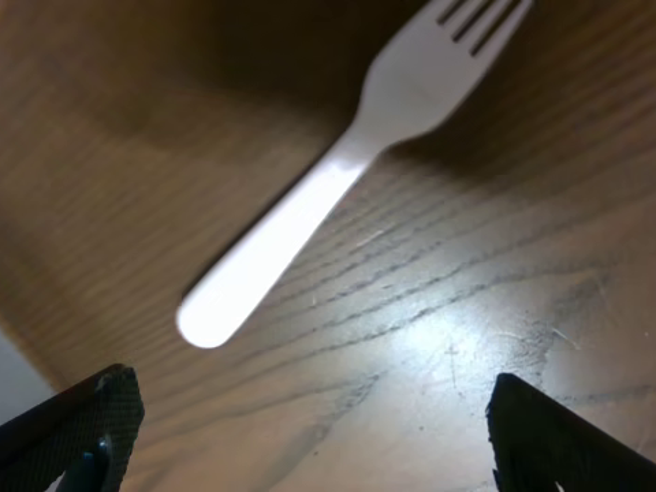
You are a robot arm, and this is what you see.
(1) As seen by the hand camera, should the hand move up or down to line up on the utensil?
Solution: up
